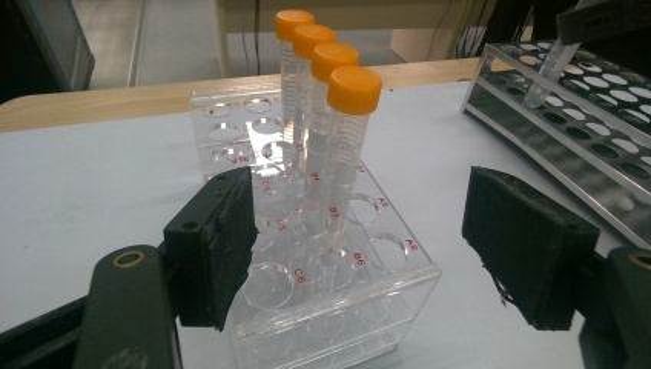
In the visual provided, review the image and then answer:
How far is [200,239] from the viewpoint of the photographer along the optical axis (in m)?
0.06

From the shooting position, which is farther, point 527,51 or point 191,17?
point 191,17

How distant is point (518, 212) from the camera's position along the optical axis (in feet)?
0.27

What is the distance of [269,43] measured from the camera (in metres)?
2.15

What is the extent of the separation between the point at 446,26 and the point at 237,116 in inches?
67.79

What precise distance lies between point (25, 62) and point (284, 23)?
49.44 inches

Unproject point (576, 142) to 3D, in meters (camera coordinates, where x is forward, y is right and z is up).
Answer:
(0.254, 0.193, 0.033)

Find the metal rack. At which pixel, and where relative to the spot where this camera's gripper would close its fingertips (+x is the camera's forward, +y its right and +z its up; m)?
(570,116), offset (0.171, 0.200, 0.060)

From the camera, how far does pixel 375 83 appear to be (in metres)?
0.13

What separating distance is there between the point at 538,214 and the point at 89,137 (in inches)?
12.57

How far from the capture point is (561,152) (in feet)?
0.91

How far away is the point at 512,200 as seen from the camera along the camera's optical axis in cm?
8.4

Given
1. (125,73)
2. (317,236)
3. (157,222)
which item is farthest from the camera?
(125,73)

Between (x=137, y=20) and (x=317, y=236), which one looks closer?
(x=317, y=236)

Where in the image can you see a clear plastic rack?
(361, 283)

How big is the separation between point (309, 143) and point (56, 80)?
1.30 metres

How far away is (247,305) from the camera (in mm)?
112

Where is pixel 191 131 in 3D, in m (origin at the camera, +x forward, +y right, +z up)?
(0.294, -0.118, 0.047)

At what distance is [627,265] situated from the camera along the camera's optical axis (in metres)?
0.06
